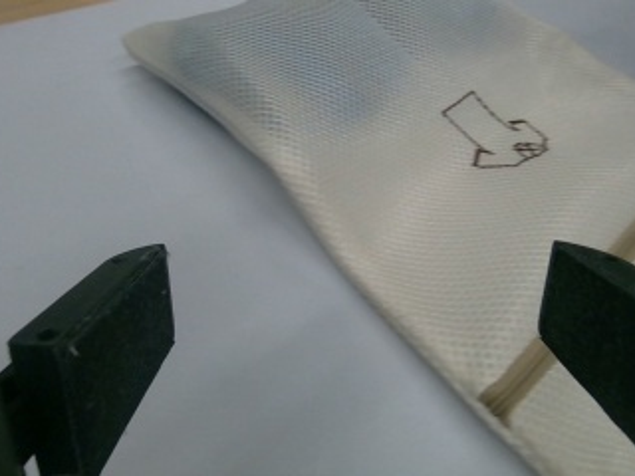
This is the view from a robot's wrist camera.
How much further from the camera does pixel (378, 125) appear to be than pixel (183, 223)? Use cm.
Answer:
3.3 centimeters
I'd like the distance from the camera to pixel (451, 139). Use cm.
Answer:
25.8 centimeters
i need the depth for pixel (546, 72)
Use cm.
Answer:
31.6 centimeters
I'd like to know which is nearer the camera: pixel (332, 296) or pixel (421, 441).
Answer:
pixel (421, 441)
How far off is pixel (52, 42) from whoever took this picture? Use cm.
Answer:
30.8 centimeters
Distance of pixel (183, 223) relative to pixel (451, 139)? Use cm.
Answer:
16.2 centimeters
